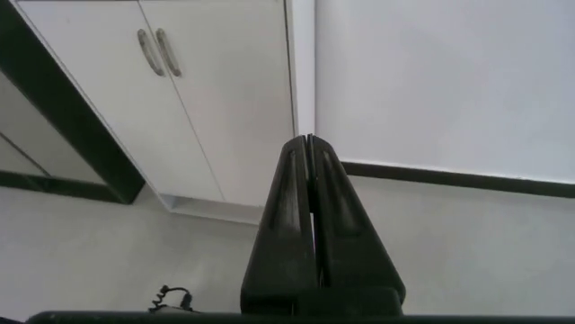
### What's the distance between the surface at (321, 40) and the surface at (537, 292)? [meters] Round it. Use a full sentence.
A string stretched from the surface at (321, 40) to the surface at (537, 292) would measure 1.00 meters.

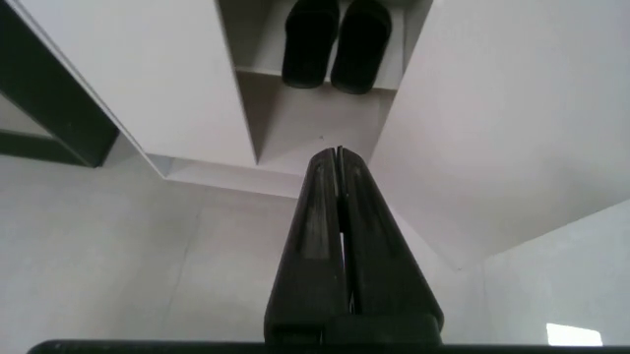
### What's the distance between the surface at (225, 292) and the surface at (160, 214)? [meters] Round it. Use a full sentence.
A string stretched from the surface at (225, 292) to the surface at (160, 214) would measure 0.28 meters.

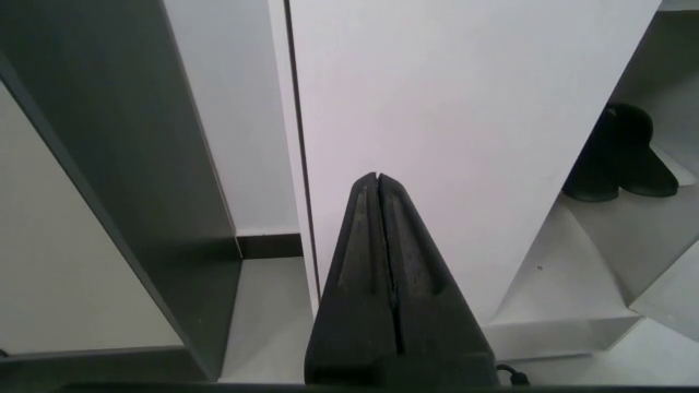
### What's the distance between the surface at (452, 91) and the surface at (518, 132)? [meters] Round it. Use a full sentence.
A string stretched from the surface at (452, 91) to the surface at (518, 132) would measure 0.07 meters.

